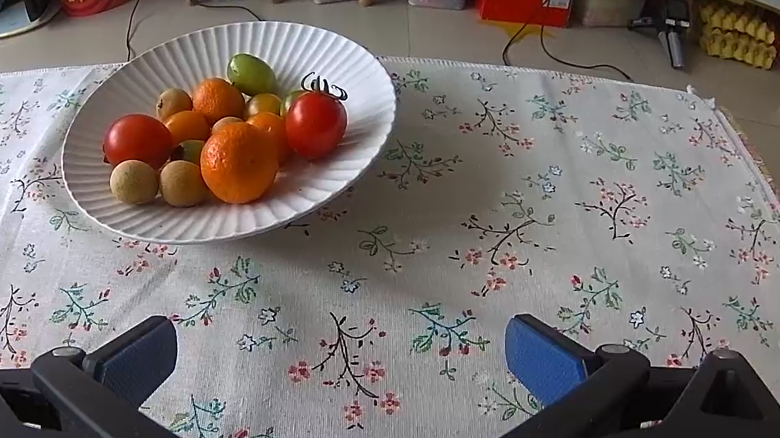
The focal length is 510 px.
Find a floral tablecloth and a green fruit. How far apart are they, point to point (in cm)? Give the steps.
Floral tablecloth: pixel (585, 216), depth ≈ 29.5 cm
Green fruit: pixel (250, 74), depth ≈ 32.9 cm
Gap in the image plane ≈ 23.4 cm
Depth gap = 32.9 - 29.5 = 3.4 cm
Total distance = √(gap in the image plane² + depth gap²) = √(23.4² + 3.4²) = 23.6 cm
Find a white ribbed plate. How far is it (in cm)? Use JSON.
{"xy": [345, 65], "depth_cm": 33.5}
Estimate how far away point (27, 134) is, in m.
0.36
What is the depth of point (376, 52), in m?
1.04
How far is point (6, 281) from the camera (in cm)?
26.5
